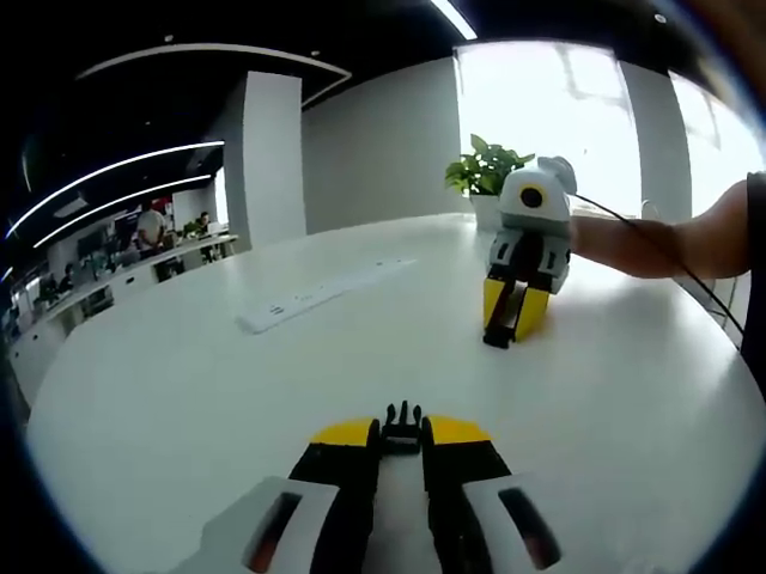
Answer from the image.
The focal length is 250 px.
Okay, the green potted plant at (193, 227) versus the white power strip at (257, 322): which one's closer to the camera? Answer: The white power strip
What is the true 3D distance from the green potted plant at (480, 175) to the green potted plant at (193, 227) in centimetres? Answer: 481.7 cm
